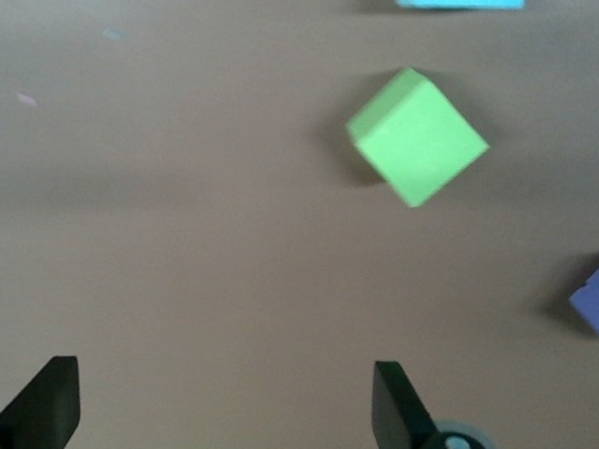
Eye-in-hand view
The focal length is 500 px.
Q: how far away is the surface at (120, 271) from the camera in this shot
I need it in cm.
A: I'd estimate 43.2 cm.
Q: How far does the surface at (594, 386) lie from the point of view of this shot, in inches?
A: Looks like 18.6 in.
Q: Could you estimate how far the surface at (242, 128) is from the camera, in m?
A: Roughly 0.381 m from the viewpoint.
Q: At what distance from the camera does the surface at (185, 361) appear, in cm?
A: The depth is 47.0 cm.
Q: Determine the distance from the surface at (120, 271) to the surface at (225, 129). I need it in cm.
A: Somewhere around 16.1 cm.
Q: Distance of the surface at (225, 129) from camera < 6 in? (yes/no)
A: no
